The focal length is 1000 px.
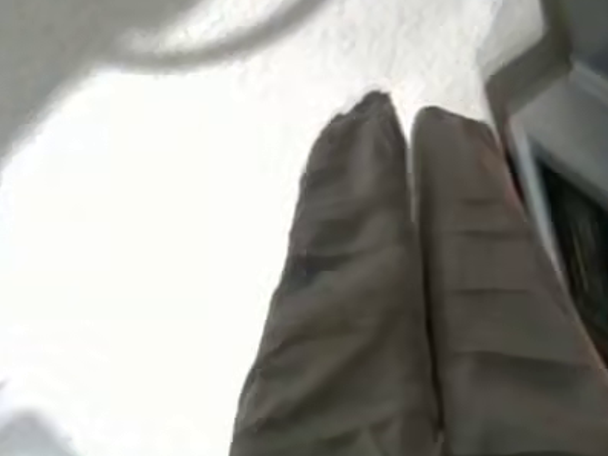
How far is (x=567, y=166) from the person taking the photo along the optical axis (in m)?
0.373

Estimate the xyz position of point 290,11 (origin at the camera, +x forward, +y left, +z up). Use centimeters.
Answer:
(33.9, 0.5, 7.4)

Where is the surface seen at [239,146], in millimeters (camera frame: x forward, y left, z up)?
(358, 23, 30)

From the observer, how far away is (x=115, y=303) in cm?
36.6

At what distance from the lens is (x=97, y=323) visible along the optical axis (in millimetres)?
367

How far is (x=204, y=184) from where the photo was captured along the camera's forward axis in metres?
0.359

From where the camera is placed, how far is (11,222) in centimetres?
32.7

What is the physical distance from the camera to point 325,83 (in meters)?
0.363

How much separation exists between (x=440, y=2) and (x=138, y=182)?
130 mm

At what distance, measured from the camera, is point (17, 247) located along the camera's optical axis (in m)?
0.333

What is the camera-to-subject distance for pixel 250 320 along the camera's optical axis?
1.332 ft

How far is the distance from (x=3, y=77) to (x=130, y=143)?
5.0 centimetres

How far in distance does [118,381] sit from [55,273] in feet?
0.200

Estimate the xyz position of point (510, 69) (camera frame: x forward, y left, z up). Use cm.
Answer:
(38.3, -7.9, 6.1)

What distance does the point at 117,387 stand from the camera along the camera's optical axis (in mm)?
388
